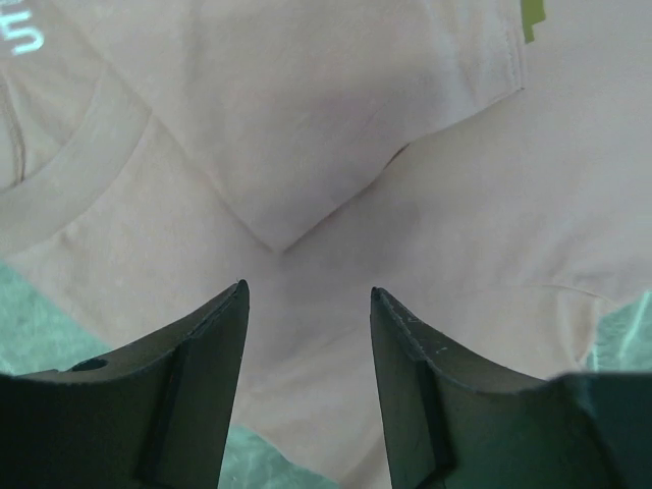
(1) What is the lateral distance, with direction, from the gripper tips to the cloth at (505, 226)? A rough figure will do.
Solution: right 98 millimetres
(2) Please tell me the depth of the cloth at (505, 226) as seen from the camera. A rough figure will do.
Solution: 204 millimetres
